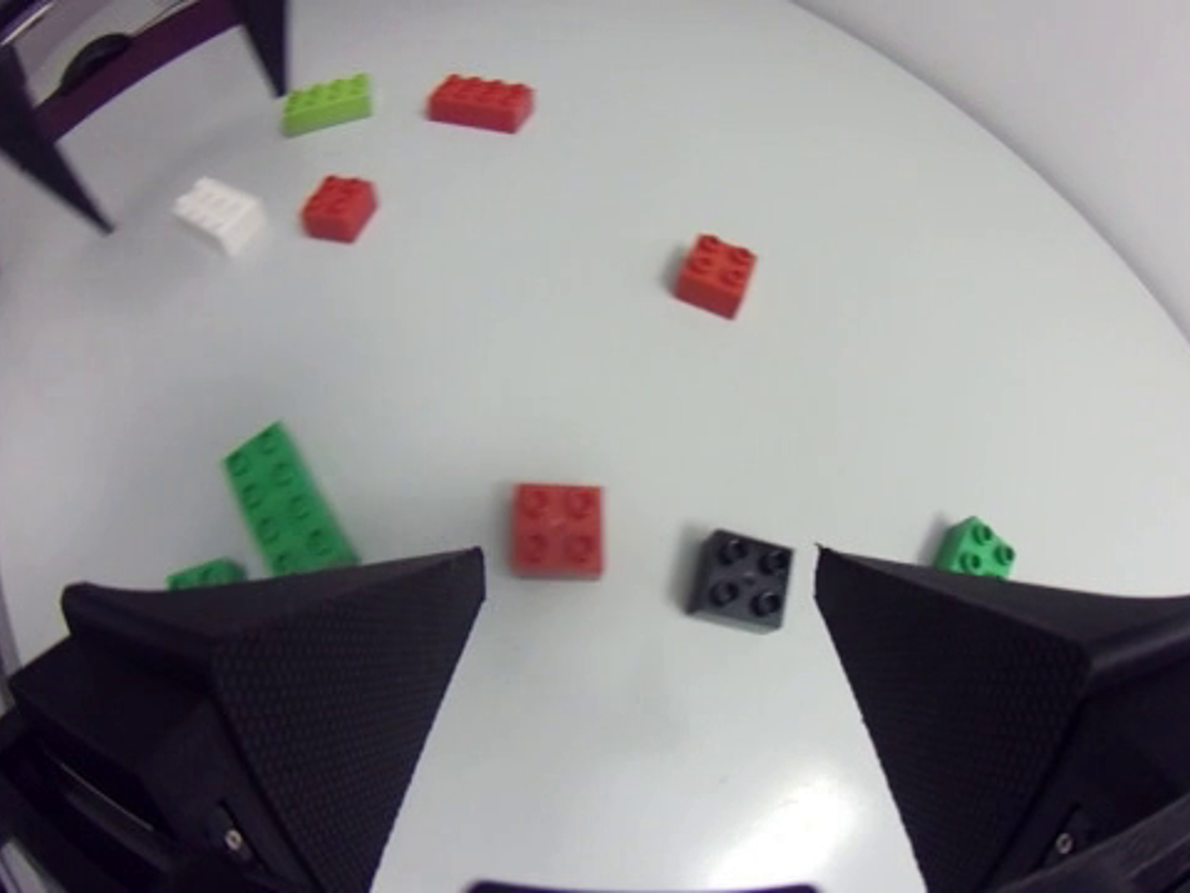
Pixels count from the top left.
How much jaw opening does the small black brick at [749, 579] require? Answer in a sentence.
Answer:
The small black brick at [749, 579] is approximately 34 millimetres in width.
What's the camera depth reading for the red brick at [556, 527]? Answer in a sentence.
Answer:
The distance from the camera to the red brick at [556, 527] comes out to 190 millimetres.
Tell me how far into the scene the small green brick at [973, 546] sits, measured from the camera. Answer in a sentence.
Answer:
Along the camera's viewing axis, the small green brick at [973, 546] is 215 millimetres out.
